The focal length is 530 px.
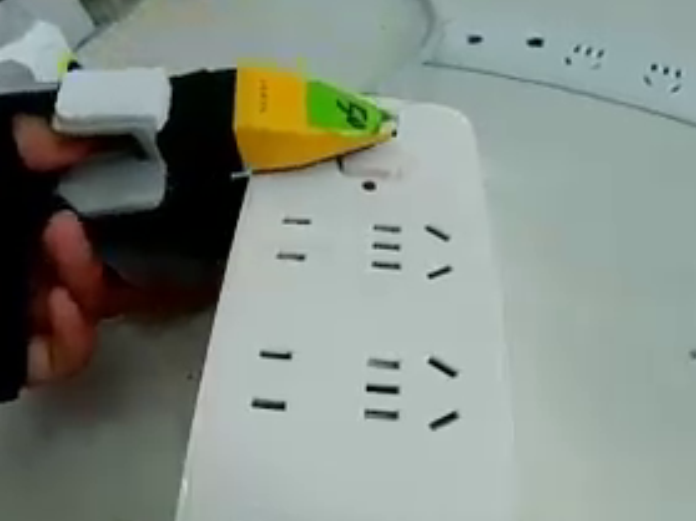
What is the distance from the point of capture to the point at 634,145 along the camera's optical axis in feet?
0.624

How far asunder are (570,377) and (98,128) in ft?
0.475

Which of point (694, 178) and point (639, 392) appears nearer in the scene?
point (639, 392)

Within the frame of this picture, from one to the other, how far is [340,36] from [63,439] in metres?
0.279

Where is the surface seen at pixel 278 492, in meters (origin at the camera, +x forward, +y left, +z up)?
(0.094, 0.014, -0.045)

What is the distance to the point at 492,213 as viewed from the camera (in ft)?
0.615

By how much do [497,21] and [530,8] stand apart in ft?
0.087

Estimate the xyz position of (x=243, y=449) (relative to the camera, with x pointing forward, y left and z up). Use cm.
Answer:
(9.9, 2.1, -3.8)

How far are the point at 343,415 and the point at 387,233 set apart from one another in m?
0.053

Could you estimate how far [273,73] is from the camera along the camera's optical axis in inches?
5.40

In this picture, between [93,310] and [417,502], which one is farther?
[93,310]

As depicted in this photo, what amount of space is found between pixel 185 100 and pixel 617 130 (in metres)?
0.172

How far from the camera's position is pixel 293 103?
5.39 inches

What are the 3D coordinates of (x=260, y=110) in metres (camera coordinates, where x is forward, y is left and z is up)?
(0.133, 0.023, 0.040)

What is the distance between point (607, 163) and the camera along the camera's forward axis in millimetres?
188

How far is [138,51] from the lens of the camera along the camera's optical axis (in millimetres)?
431

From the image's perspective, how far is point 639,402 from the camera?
12.8 centimetres

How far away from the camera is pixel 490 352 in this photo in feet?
0.390

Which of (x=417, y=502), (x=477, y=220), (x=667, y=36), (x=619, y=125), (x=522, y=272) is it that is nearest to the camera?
(x=417, y=502)

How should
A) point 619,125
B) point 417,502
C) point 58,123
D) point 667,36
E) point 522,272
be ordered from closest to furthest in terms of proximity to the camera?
1. point 417,502
2. point 58,123
3. point 522,272
4. point 619,125
5. point 667,36

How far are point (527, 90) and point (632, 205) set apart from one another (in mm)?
87

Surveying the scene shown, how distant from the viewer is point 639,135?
19.3cm

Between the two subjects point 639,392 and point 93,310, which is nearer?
point 639,392
